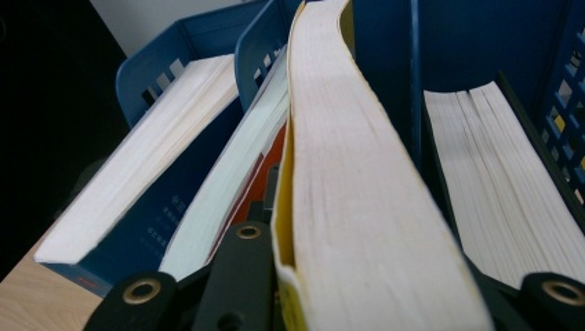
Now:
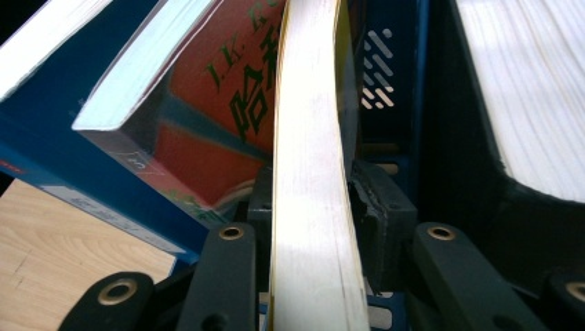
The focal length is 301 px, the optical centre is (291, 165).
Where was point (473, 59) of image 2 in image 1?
[456, 217]
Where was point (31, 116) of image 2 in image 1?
[115, 248]
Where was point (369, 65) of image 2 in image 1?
hidden
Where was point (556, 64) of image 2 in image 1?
[515, 228]
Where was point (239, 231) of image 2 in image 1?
on the gripper
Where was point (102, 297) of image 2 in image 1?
on the gripper
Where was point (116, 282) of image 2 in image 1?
on the gripper
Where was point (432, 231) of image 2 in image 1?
on the gripper
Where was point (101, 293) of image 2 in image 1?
on the gripper
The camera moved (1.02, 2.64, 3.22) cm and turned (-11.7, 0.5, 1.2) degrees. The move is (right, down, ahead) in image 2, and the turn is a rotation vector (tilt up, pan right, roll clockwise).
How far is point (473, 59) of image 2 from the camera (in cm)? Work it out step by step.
In image 1: (456, 217)
Lens distortion: small
With the camera's turn undone = (456, 217) rotated by (11.7, -0.5, -1.2) degrees = (451, 152)
Disparity in y = 152 − 59 = 93 px
Pixels from centre = 152 − 165 = -13 px
Depth = (focal length × move down − pixels from centre × move ahead) ÷ disparity = (301 × 2.64 − (-13) × 3.22) ÷ 93 = (794.64 − (-41.86)) ÷ 93 = 836.5 ÷ 93 = 9.0 cm
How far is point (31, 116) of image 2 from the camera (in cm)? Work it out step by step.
In image 1: (115, 248)
Lens distortion: small
With the camera's turn undone = (115, 248) rotated by (11.7, -0.5, -1.2) degrees = (119, 188)
Disparity in x = 119 − 31 = 88 px
Pixels from centre = 119 − 291 = -172 px
Depth = (focal length × move right − pixels from centre × move ahead) ÷ disparity = (301 × 1.02 − (-172) × 3.22) ÷ 88 = (307.02 − (-553.84)) ÷ 88 = 860.86 ÷ 88 = 9.8 cm
